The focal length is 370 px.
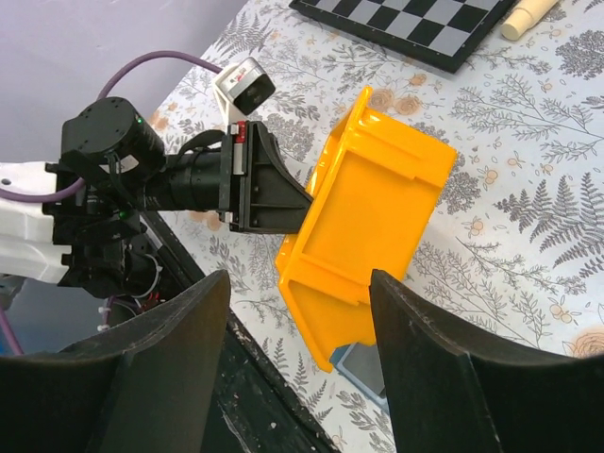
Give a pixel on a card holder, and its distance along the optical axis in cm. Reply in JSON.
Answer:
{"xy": [363, 362], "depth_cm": 38.5}

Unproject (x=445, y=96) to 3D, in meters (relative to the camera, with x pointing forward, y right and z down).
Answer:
(0.453, 0.177, -0.164)

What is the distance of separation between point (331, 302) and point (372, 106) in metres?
0.34

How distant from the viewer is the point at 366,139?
236 millimetres

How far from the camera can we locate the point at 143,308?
54.5cm

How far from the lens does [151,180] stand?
348 mm

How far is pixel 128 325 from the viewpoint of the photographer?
3.55 inches

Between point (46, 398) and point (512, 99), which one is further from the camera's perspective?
point (512, 99)

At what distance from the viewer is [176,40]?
2.228 ft

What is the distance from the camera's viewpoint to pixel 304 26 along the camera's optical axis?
0.60 m

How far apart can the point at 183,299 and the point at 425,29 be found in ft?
1.63

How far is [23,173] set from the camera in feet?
1.09

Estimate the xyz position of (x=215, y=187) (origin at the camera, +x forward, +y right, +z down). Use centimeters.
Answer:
(33.9, -7.9, -3.9)

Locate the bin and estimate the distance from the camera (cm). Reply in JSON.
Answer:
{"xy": [368, 227], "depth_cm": 24.2}

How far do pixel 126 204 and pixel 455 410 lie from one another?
35.8cm

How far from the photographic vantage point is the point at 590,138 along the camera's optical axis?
0.37 m

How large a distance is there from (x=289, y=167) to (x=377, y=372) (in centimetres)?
29.0

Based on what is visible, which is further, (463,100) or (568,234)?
(463,100)

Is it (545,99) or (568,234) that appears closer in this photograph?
(568,234)
